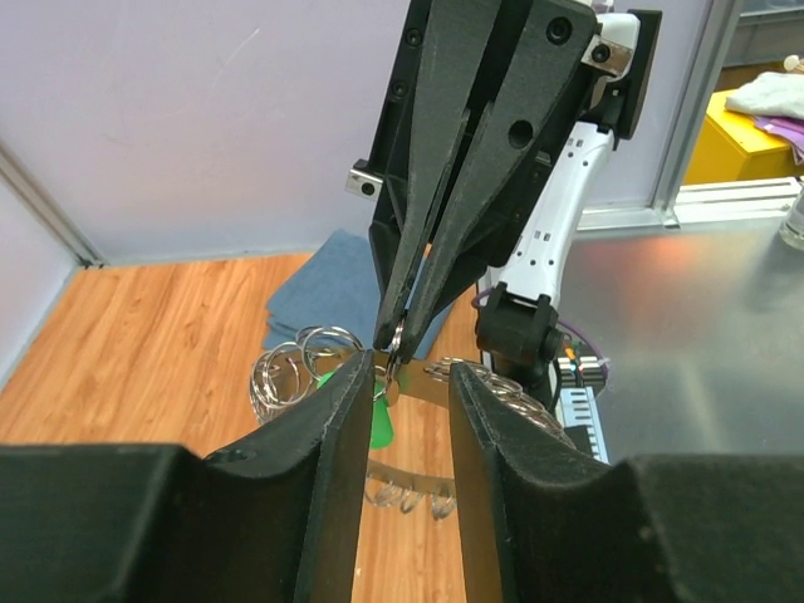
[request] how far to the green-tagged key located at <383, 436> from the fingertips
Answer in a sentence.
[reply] It measures 3.0 cm.
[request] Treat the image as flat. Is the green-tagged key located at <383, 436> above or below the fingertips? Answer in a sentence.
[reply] The green-tagged key located at <383, 436> appears below the fingertips in the image.
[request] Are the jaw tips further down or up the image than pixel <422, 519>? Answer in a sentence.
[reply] In the image, the jaw tips appear further up.
